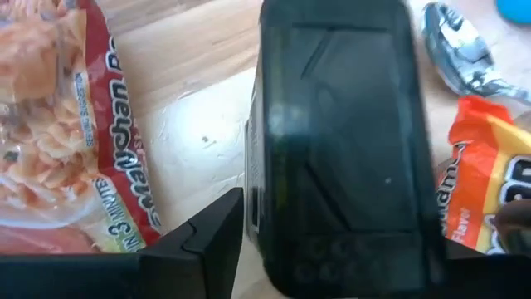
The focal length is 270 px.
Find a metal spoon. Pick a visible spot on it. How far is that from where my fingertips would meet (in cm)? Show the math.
Where the fingertips would meet: at (292, 199), depth ≈ 11.0 cm
Metal spoon: at (456, 46), depth ≈ 12.7 cm
Ahead = object depth − fingertip depth = 12.7 − 11.0 = 1.7 cm
Right of the fingertips ≈ 8.0 cm
Down from the fingertips ≈ -6.9 cm
Distance = √(ahead² + right² + down²) = √(1.7² + 8.0² + (-6.9)²) = 10.7 cm
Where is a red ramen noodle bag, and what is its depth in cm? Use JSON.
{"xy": [78, 208], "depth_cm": 7.8}
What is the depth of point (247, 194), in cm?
11.9
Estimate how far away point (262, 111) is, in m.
0.05
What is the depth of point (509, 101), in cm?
14.8
